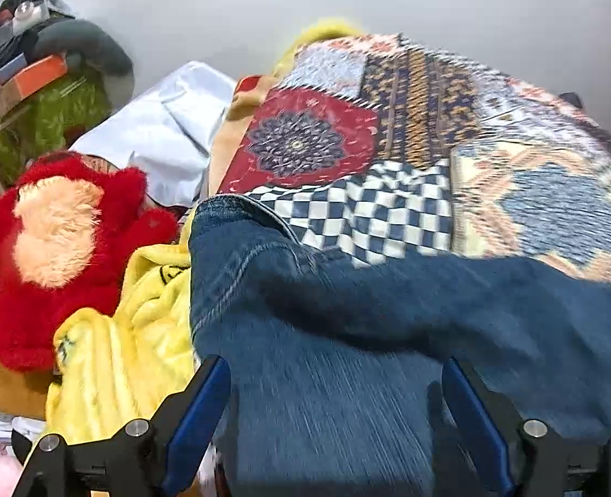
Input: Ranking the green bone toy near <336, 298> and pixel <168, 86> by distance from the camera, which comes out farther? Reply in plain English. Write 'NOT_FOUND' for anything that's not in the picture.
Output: NOT_FOUND
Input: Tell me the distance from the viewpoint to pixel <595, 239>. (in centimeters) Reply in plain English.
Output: Relative to the camera, pixel <595, 239> sits at a depth of 21.7 cm.
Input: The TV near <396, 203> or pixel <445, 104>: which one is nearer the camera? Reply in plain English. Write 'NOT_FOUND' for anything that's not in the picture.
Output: NOT_FOUND
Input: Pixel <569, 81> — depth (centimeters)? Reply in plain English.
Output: From where the picture was taken, pixel <569, 81> is about 110.5 cm away.
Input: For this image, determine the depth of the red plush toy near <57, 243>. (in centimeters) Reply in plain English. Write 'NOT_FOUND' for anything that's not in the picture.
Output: The picture puts the red plush toy near <57, 243> at a depth of 28.0 cm.
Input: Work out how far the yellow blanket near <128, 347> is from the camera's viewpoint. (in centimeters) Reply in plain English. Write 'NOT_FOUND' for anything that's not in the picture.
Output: Relative to the camera, the yellow blanket near <128, 347> sits at a depth of 20.6 cm.
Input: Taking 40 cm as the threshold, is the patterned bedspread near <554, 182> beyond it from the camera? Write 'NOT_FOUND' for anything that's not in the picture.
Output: no
